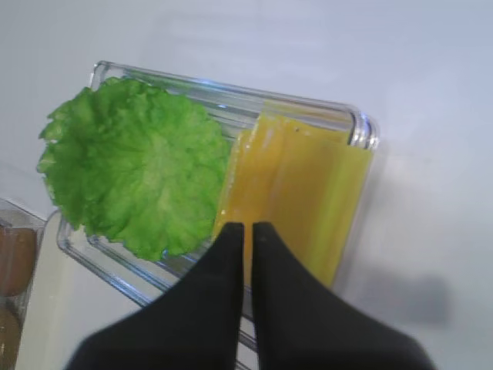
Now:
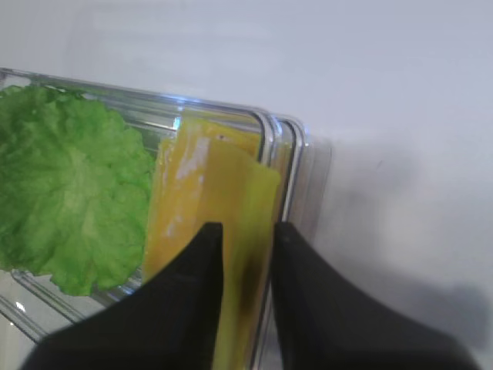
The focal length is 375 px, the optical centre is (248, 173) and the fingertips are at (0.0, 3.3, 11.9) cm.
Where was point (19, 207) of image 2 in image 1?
[105, 181]
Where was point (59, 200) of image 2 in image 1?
[138, 177]
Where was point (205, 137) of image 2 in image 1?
[282, 130]
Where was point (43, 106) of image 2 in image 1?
[135, 97]
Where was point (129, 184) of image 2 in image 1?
[203, 167]
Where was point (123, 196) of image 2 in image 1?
[198, 176]
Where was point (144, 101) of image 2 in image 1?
[224, 97]
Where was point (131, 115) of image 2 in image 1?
[209, 109]
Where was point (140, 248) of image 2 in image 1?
[209, 222]
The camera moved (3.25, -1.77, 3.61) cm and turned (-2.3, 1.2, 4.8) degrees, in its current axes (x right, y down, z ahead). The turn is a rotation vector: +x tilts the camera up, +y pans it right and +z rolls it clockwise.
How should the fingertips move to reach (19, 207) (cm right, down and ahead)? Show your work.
In image 1: (105, 181)
Lens distortion: small
With the camera's turn undone = (105, 181) rotated by (2.3, -1.2, -4.8) degrees = (97, 178)
Shift in x = 97 - 19 = 78 px
Pixels from centre = 97 - 248 = -151 px
Depth = (focal length * move right - pixels from centre * move ahead) / shift = (375 * 3.25 - (-151) * 3.61) / 78 = (1218.75 - (-545.11)) / 78 = 1763.86 / 78 = 22.6 cm
Right of the camera ≈ -13.6 cm
Down from the camera ≈ 2.1 cm
From the fingertips = (right, down, depth) - fingertips = (-13.6, 2.1, 22.6) - (0.0, 3.3, 11.9) = (-13.6, -1.2, 10.7) cm
Between the fingers? no
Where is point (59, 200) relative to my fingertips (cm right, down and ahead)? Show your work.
In image 1: (138, 177)
Lens distortion: small
With the camera's turn undone = (138, 177) rotated by (2.3, -1.2, -4.8) degrees = (130, 172)
Shift in x = 130 - 59 = 71 px
Pixels from centre = 130 - 248 = -118 px
Depth = (focal length * move right - pixels from centre * move ahead) / shift = (375 * 3.25 - (-118) * 3.61) / 71 = (1218.75 - (-425.98)) / 71 = 1644.73 / 71 = 23.2 cm
Right of the camera = (x - centre x) * depth / focal length = (59 - 248) * 23.2 / 375 = -11.7 cm
Down from the camera = (y - centre y) * depth / focal length = (200 - 173) * 23.2 / 375 = 1.7 cm
From the fingertips = (right, down, depth) - fingertips = (-11.7, 1.7, 23.2) - (0.0, 3.3, 11.9) = (-11.7, -1.6, 11.3) cm
Between the fingers? no
